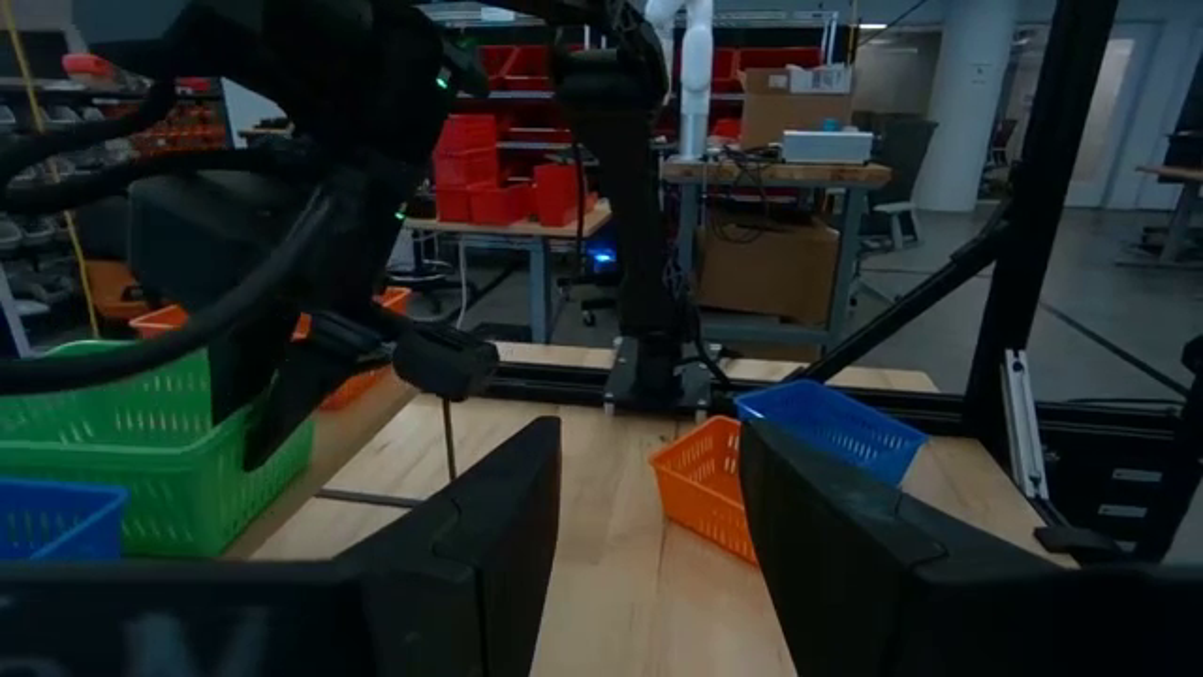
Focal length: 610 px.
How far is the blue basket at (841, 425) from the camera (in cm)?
58.8
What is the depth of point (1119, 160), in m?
5.03
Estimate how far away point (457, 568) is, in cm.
5.8
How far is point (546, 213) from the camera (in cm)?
232.0
